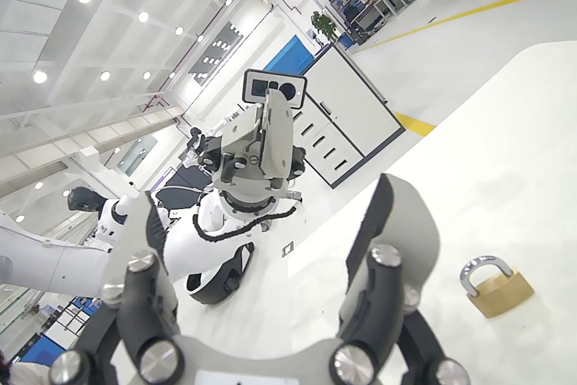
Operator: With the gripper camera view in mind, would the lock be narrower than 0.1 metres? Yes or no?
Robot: Yes.
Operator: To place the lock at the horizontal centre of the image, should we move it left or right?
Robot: Left.
